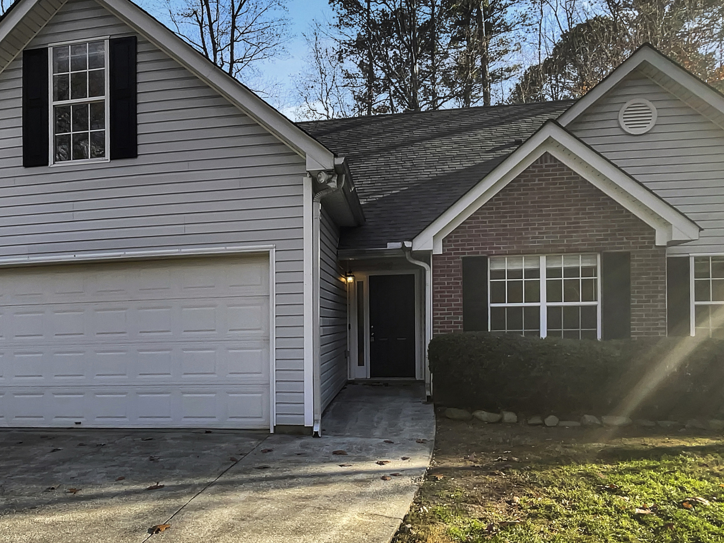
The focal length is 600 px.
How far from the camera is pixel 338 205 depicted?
9.62m

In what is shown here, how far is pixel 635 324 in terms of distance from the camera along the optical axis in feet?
31.2

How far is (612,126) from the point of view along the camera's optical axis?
11.1 meters

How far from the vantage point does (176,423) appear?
8.31m

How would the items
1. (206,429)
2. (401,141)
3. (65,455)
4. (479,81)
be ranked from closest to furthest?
(65,455)
(206,429)
(401,141)
(479,81)

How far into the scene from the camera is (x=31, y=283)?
8.69 m

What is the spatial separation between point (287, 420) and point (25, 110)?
592 cm

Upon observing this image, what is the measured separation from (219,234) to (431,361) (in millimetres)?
3658

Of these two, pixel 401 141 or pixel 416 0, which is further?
pixel 416 0

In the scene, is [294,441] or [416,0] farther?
[416,0]

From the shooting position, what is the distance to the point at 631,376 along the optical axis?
8456 mm

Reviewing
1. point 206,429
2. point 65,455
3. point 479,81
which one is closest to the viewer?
point 65,455

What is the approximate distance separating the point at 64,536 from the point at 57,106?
6445mm

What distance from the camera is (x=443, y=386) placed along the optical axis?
8989mm

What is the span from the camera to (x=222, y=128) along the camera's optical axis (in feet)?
26.8

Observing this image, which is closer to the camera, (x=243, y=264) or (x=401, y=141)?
(x=243, y=264)

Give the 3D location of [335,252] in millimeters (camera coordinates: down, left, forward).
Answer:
(-344, 507, 10902)

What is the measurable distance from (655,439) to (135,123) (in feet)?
26.4

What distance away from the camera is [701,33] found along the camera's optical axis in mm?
21029

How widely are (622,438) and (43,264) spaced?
8262mm

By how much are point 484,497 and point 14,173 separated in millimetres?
7760

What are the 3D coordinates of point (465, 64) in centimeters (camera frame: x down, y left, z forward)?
(-784, -385, 2302)

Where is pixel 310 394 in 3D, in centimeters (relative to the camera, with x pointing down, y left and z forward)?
(161, 70, 788)
